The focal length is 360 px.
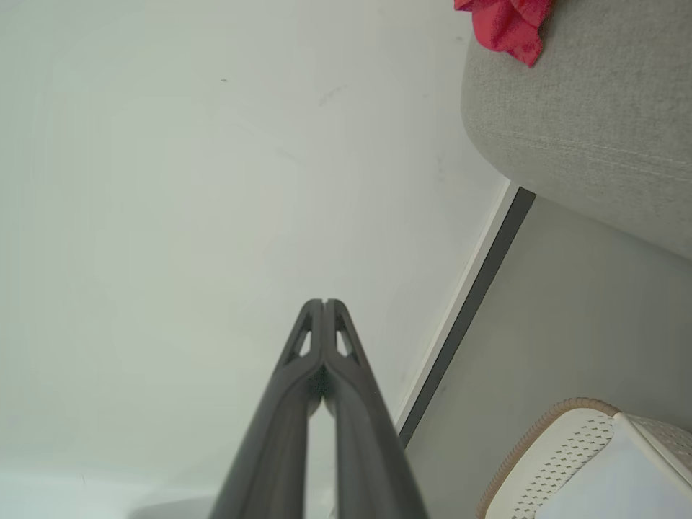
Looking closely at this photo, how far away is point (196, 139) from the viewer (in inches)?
22.73

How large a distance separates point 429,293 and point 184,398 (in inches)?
24.51

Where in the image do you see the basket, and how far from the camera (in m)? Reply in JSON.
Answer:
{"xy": [560, 447], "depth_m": 0.429}

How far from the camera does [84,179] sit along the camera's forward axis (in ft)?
1.875

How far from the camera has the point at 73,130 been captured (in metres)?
0.541

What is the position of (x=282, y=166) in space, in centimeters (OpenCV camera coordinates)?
(-11.1, -16.1, 61.7)

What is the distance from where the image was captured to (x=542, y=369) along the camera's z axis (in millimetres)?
611

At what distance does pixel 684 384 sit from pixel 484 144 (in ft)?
1.240

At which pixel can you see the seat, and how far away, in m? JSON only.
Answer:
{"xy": [632, 122], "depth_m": 0.191}

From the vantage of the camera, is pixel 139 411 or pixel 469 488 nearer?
pixel 469 488

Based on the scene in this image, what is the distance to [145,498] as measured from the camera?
2.990 ft

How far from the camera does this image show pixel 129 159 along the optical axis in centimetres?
57.3

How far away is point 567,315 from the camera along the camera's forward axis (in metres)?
0.588

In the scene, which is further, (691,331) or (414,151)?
(414,151)

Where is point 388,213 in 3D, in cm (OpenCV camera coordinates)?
(8.0, -8.8, 68.3)

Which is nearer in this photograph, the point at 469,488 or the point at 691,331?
the point at 691,331

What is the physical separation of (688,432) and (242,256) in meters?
0.696

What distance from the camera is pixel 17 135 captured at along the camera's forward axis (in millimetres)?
527

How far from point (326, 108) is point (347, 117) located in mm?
38
